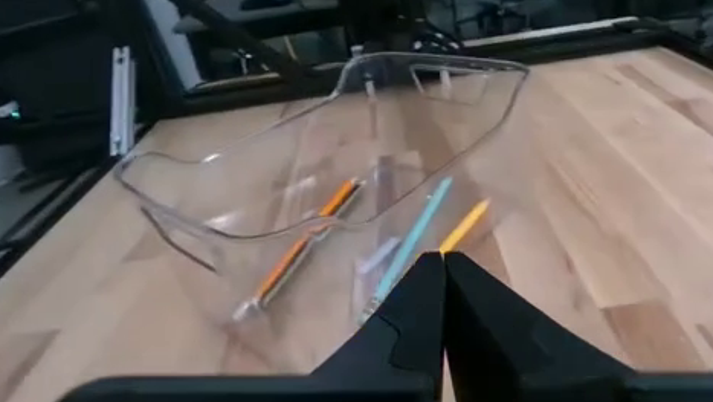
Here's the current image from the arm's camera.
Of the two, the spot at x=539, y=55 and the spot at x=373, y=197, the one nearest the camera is the spot at x=373, y=197.
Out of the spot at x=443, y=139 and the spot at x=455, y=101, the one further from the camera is the spot at x=455, y=101.
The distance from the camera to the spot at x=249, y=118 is 67.5 cm.
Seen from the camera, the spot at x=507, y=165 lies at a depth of 44.3 cm.
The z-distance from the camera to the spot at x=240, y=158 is 56.3 cm.
